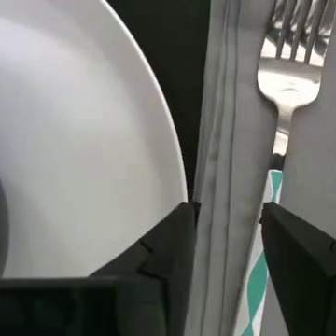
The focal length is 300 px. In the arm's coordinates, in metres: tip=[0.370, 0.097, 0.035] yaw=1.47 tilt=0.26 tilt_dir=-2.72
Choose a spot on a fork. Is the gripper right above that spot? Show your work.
Fork: at (293, 64)
Spot straight below the gripper: (238, 194)
Gap right in the image: about 0.023 m
Gap up in the image: about 0.061 m
Image right, in the arm's axes = (cos(yaw), sin(yaw)) = (cos(1.47), sin(1.47)) = (0.101, 0.995)
Image up, in the arm's axes = (-sin(yaw), cos(yaw)) = (-0.995, 0.101)
Move = gap right * image right + gap up * image up = 0.023 * (0.101, 0.995) + 0.061 * (-0.995, 0.101) = (-0.058, 0.029) m
Target = tip + move = (0.370, 0.097) + (-0.058, 0.029) = (0.312, 0.126) m
Length of the move = sqrt((-0.058)^2 + 0.029^2) = 0.065 m
Lined up (within 0.02 m)? 0.065 >= 0.02, so no
